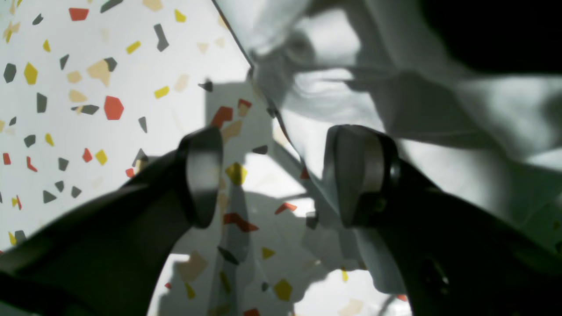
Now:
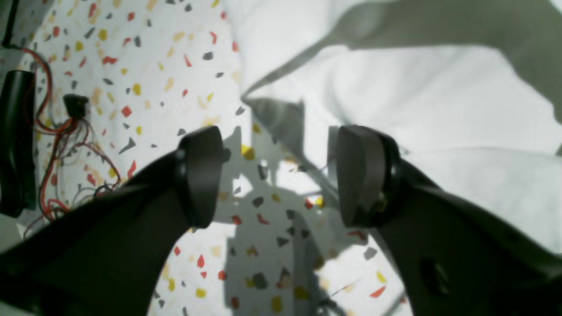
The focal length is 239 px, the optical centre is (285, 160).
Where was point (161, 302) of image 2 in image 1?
out of view
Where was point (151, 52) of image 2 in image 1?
out of view
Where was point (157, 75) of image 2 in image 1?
out of view
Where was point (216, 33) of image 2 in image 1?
out of view
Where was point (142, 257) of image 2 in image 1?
on the gripper
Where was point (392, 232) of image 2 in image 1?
on the gripper
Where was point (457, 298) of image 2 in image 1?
on the gripper
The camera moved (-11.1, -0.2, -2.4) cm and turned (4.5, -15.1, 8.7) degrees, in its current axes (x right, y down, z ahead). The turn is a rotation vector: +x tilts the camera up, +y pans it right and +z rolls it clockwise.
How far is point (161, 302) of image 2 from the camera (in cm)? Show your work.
Same point in image 1: out of view, so can't triangulate
Depth by eye ≈ 24.5 cm
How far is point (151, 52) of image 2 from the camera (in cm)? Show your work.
Same point in image 1: out of view, so can't triangulate
Depth by eye ≈ 22.6 cm
